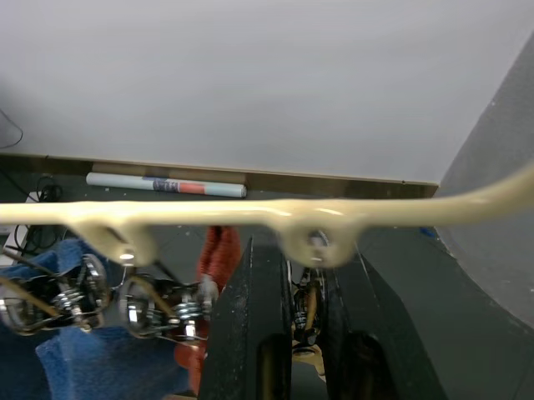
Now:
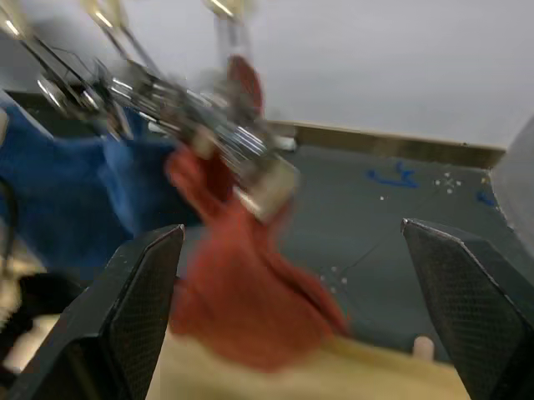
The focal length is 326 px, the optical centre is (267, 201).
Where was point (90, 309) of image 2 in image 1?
on the gripper
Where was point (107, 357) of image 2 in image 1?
on the gripper
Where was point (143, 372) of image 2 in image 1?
on the gripper
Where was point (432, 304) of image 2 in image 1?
on the gripper
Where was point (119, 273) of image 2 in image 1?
on the gripper
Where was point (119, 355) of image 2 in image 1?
on the gripper
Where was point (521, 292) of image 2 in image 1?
on the gripper
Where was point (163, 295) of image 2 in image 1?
on the gripper
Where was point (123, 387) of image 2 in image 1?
on the gripper
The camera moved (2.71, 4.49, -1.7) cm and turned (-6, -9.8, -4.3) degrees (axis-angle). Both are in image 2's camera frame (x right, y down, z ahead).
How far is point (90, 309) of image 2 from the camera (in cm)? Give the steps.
Same point in image 1: it moves with the camera, so can't triangulate
Depth by eye: about 6.2 cm
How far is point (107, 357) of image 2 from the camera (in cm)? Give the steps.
Same point in image 1: it moves with the camera, so can't triangulate
Depth by eye: about 5.9 cm
